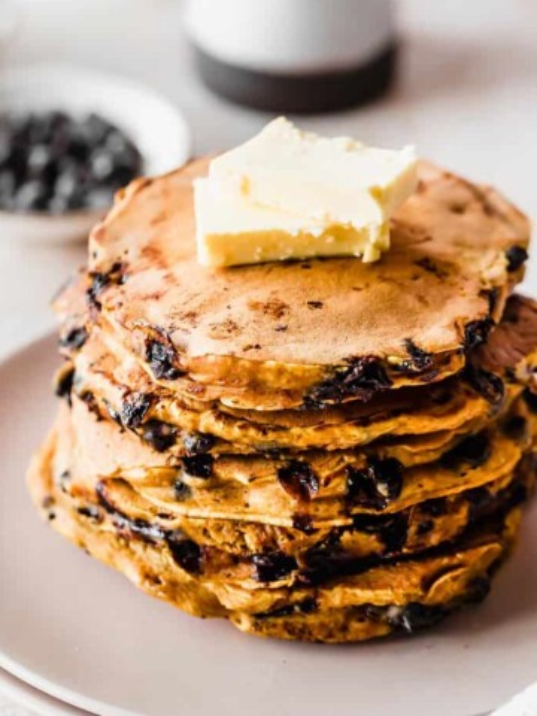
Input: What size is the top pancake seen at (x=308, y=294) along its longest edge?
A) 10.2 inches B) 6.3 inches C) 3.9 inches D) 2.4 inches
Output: C) 3.9 inches
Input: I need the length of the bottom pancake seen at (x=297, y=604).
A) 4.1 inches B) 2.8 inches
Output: A) 4.1 inches
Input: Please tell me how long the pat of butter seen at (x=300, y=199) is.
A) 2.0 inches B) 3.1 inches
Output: A) 2.0 inches
